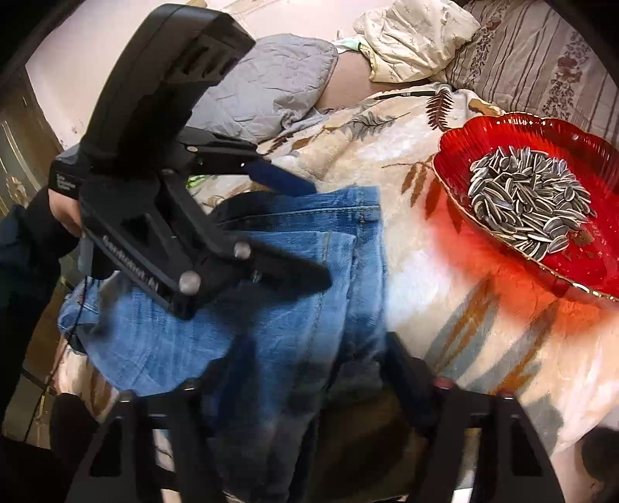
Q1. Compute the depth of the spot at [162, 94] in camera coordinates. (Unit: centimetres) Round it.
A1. It's 7 cm away.

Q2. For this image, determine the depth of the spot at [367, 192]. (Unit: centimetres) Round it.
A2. Maybe 17 cm.

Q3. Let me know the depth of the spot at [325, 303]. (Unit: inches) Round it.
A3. Estimated at 5 in.

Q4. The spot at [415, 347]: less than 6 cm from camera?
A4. no

